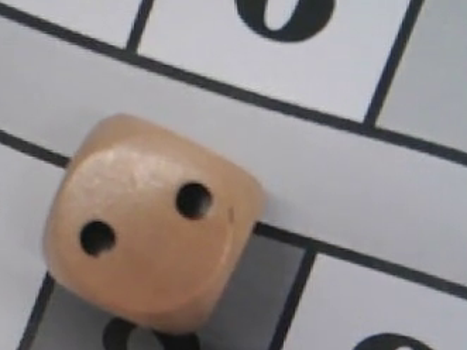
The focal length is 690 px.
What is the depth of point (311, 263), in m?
0.132
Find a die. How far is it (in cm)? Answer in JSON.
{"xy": [151, 218], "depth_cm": 10.6}
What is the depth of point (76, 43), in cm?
13.3
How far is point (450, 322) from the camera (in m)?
0.130
